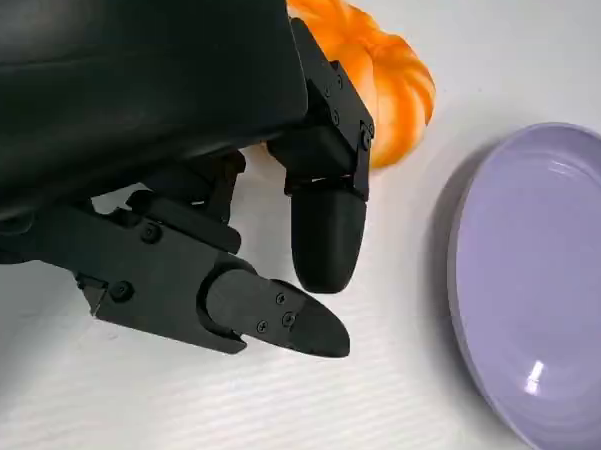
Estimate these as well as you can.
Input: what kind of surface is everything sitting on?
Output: everything is on a plain white surface.
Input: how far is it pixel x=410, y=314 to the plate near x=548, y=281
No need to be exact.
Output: They're about 10 centimeters apart.
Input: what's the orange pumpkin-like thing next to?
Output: it's next to the black robot hand, partly hidden behind it.
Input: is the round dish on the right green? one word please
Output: purple
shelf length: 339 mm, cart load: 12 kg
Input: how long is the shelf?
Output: 339 mm
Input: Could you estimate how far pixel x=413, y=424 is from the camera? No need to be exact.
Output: It's about 21 centimeters away.
